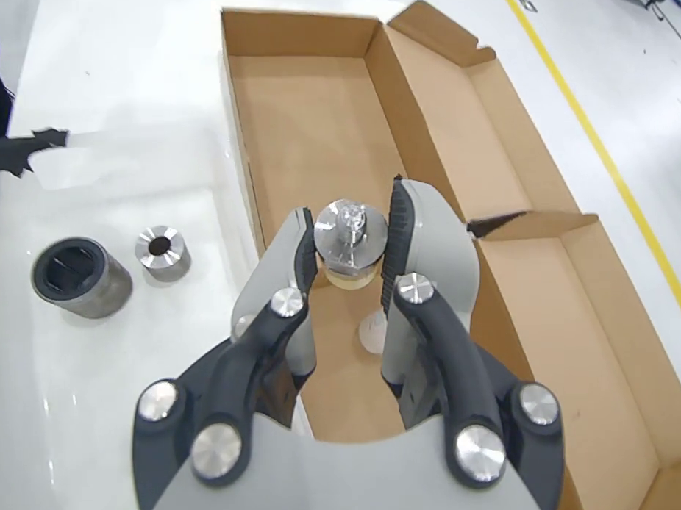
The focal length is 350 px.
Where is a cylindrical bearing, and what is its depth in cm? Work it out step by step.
Pixel: (63, 268)
Opposite edges: (68, 310), (98, 243)
Size in the image = √((98 - 68)² + (310 - 243)²) = 73 px
Actual size ≈ 5.3 cm
Distance = focal length × actual size / size in the image = 350 × 5.3 / 73 = 25.4 cm
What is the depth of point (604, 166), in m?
1.553
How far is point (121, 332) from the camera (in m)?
0.300
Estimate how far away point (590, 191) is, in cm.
145.2
